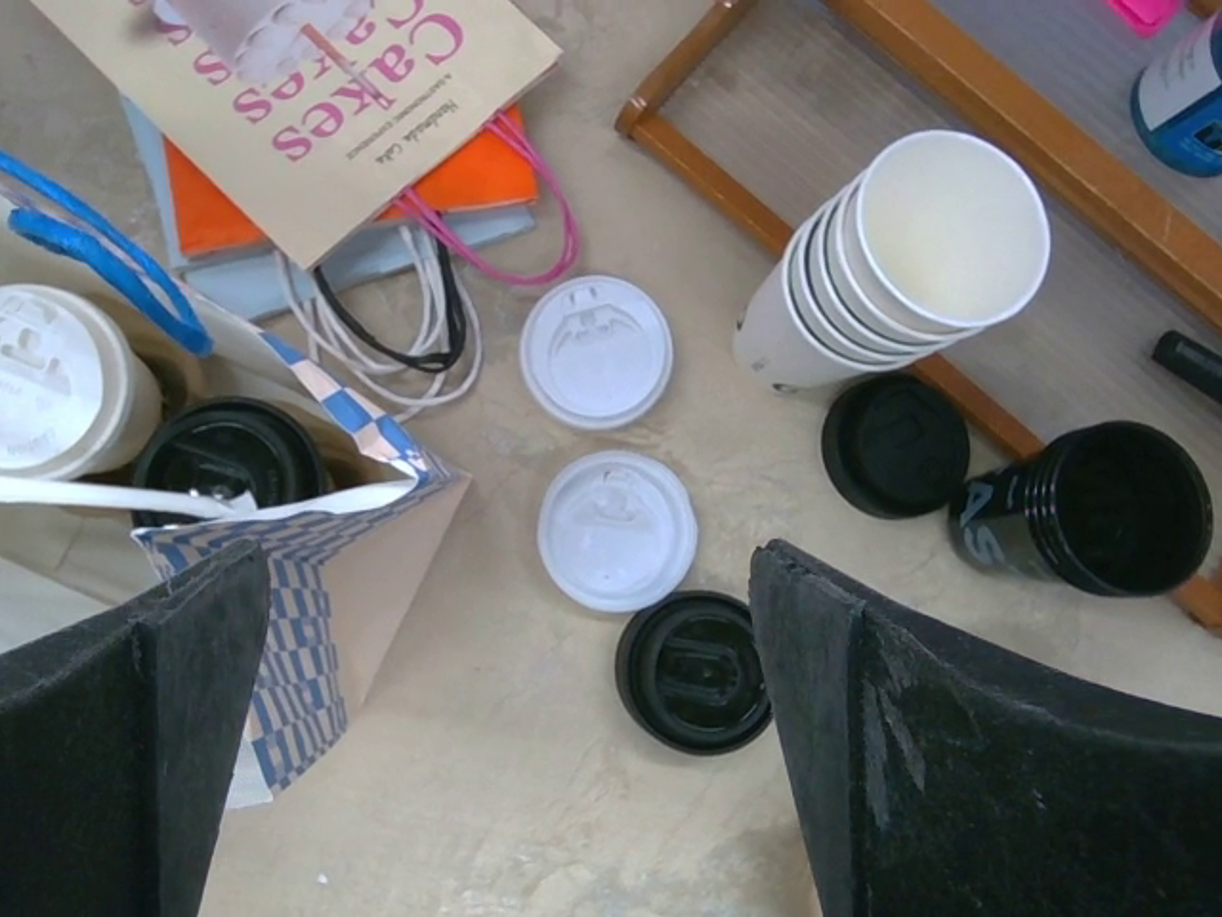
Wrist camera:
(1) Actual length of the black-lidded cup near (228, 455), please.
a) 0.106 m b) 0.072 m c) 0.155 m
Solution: b) 0.072 m
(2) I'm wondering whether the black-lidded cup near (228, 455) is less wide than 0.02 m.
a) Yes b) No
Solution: b) No
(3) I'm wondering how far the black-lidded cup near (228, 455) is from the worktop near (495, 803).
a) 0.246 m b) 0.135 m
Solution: a) 0.246 m
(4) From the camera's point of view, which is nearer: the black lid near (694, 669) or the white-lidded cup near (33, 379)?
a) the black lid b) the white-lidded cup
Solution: b) the white-lidded cup
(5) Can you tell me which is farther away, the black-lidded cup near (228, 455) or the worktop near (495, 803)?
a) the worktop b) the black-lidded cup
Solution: a) the worktop
